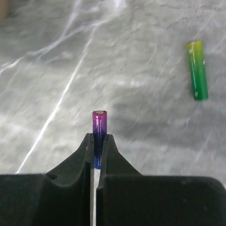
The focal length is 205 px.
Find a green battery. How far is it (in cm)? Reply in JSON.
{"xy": [197, 70], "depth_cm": 14.4}
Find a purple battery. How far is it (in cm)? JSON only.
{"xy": [98, 123], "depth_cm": 13.8}
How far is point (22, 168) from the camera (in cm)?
20.2
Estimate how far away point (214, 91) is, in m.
0.154
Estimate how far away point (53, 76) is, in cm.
16.9
